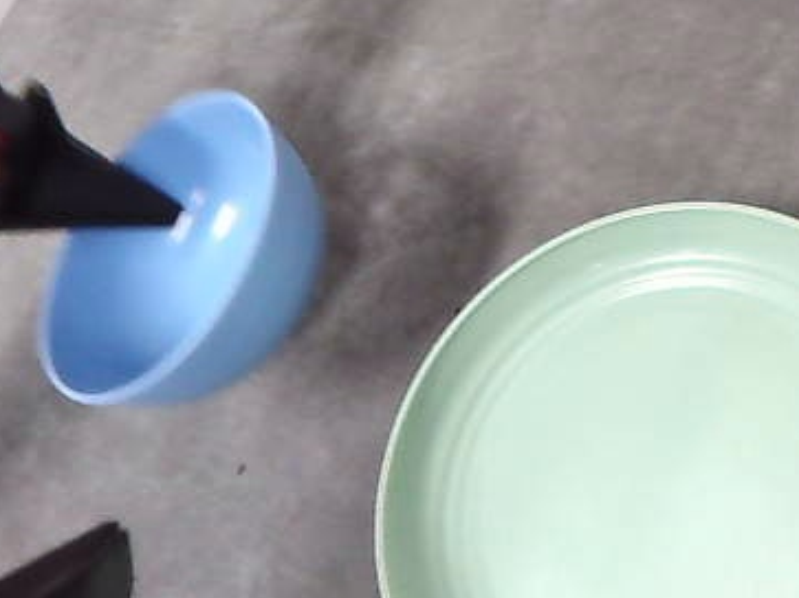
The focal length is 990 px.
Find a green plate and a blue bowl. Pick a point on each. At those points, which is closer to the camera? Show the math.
Green plate: pixel (650, 443), depth ≈ 34.6 cm
Blue bowl: pixel (161, 315), depth ≈ 46.5 cm
Depths: 34.6 < 46.5
Answer: green plate
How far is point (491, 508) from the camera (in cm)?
36.2
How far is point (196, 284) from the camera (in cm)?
47.2
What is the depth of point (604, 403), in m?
0.360
